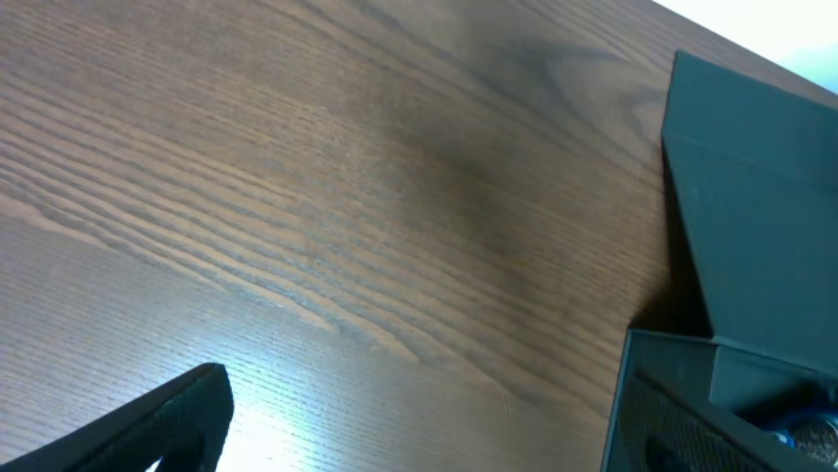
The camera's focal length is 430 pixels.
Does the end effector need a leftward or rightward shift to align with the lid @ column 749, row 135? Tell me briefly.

My answer: right.

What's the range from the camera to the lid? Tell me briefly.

Looks like 37.0 centimeters.

